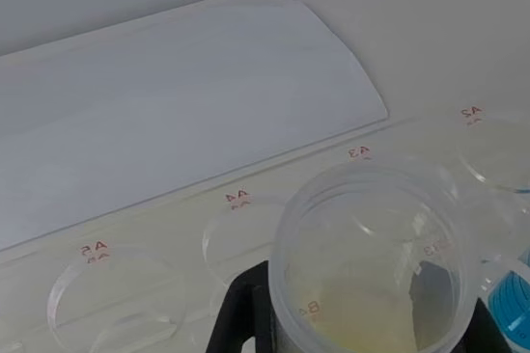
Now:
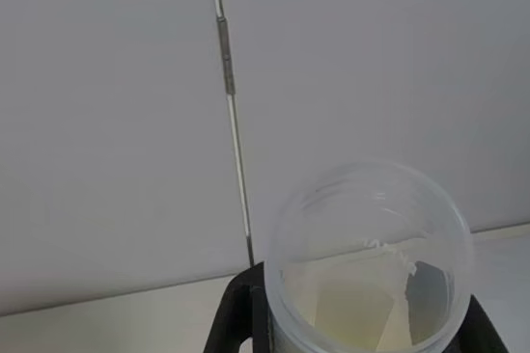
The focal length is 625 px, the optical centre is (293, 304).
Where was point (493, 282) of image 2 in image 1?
[92, 102]
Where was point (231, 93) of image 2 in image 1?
out of view
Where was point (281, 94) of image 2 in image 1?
out of view
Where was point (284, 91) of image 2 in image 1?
out of view
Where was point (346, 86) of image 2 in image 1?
out of view
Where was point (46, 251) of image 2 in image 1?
out of view
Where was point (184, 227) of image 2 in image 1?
out of view
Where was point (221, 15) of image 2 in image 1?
out of view
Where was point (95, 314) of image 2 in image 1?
out of view
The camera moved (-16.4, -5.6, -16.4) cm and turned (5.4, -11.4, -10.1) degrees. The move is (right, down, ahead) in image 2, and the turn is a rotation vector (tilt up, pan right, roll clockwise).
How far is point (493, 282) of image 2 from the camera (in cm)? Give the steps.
Same point in image 1: (92, 102)
Lens distortion: small
With the camera's turn undone = (92, 102) rotated by (-5.4, 11.4, 10.1) degrees = (256, 152)
Disparity in x = 256 − 493 = -237 px
Pixels from centre = 256 − 293 = -37 px
Depth = (focal length × move right − pixels from centre × move ahead) / disparity = (625 × (-16.4) − (-37) × (-16.4)) / (-237) = (-10250 − 606.8) / (-237) = -10856.8 / (-237) = 45.8 cm
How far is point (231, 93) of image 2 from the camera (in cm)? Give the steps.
Same point in image 1: out of view, so can't triangulate
Estimated depth ≈ 35.5 cm
